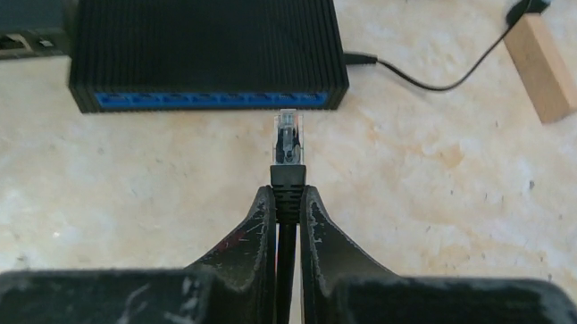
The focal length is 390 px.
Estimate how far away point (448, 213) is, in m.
0.224
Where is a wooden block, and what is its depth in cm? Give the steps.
Position in the image: (554, 90)
Edge pixels: (518, 21), (565, 115)
Apparent size = √((565 - 518)² + (115 - 21)²) = 105 px
Real size ≈ 7.5 cm
Distance = focal length · real size / apparent size = 390 · 7.5 / 105 = 27.9 cm
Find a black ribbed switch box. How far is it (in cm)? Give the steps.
Position in the image: (183, 47)
Edge pixels: (74, 46), (341, 46)
Apparent size = 341 - 74 = 267 px
Real size ≈ 13.8 cm
Distance = focal length · real size / apparent size = 390 · 13.8 / 267 = 20.2 cm
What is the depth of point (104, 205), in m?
0.185
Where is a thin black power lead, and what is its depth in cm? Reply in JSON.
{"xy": [354, 58], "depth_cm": 23.2}
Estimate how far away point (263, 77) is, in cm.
20.2
